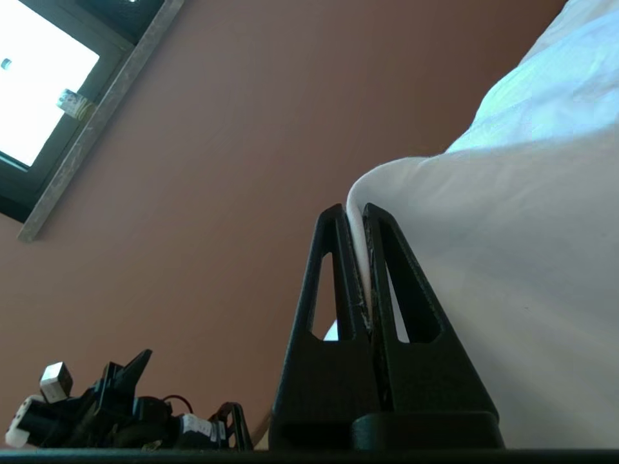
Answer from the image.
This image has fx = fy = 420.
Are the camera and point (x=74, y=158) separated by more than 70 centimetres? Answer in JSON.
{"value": true}
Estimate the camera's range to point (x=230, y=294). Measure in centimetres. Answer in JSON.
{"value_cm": 139}
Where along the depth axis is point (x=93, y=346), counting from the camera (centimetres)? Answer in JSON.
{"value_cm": 131}
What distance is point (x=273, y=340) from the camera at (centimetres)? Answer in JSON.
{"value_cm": 148}
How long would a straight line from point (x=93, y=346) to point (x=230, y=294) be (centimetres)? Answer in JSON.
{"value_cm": 45}
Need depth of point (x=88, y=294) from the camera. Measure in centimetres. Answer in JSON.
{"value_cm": 127}
